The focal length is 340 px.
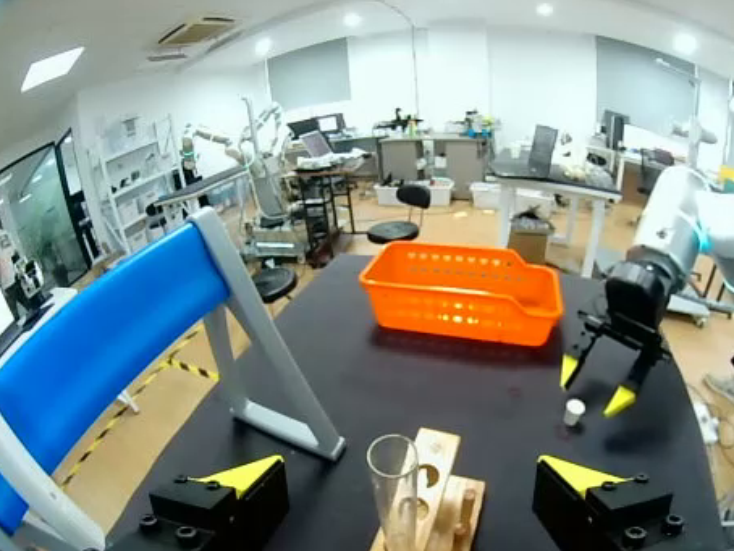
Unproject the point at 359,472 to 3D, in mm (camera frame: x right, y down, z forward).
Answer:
(-12, 204, 316)

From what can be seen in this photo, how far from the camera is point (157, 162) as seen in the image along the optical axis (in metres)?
3.950

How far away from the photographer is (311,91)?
5322mm

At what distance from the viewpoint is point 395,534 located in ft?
0.484

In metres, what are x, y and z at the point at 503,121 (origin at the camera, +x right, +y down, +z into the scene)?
(1.877, -2.326, 4.382)

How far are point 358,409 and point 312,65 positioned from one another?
6128mm

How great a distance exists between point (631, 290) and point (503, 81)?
5.054 meters

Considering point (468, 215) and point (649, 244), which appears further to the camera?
point (468, 215)

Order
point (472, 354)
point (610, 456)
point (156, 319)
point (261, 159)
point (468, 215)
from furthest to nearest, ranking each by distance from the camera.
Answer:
1. point (468, 215)
2. point (261, 159)
3. point (472, 354)
4. point (610, 456)
5. point (156, 319)

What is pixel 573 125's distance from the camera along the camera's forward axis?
402.8 centimetres

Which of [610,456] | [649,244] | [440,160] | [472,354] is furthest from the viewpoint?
[440,160]

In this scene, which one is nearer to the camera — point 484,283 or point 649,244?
point 649,244

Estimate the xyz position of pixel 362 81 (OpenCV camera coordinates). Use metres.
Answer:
(-0.154, -3.159, 4.921)

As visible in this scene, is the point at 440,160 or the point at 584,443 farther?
the point at 440,160

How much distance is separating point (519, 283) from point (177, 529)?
22.87 inches

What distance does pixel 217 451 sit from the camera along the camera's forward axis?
0.356m

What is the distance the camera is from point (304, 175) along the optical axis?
2.248 m

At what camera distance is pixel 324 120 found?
5321mm

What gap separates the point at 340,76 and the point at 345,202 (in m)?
2.851

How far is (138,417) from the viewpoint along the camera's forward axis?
1430 mm

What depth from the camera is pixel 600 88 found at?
3609mm

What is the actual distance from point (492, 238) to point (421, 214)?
0.862 m

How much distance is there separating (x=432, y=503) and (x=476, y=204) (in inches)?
145.88
